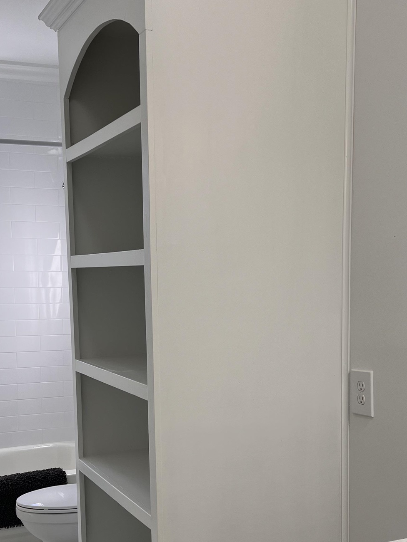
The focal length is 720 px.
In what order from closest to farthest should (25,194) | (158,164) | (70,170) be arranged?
(158,164), (70,170), (25,194)

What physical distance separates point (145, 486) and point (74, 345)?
66cm

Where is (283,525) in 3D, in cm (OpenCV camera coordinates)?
(22, 71, 198)

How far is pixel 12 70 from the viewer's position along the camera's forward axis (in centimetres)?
428

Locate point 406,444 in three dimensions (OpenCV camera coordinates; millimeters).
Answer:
(525, 451, 1883)

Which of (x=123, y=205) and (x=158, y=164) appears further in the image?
(x=123, y=205)

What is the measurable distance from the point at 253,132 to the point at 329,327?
1.88 ft

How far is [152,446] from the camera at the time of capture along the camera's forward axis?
1816mm

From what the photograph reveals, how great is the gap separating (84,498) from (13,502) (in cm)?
125

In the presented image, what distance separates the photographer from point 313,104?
80.5 inches

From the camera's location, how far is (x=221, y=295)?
1.91 metres

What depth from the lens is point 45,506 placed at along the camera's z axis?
113 inches

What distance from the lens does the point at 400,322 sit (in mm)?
1908

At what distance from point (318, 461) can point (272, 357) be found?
0.34 meters

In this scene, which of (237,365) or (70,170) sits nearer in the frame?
(237,365)

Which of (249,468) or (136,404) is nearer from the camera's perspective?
(249,468)

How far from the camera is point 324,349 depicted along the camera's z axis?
2.05 metres

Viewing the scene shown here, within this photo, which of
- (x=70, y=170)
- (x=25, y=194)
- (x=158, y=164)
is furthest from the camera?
(x=25, y=194)

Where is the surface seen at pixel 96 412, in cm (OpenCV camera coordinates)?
(-39, 52, 258)

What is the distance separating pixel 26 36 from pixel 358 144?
7.71 feet

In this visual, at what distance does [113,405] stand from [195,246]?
98 centimetres

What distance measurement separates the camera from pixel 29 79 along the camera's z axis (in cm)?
438

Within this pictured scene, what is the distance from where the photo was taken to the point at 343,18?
208cm
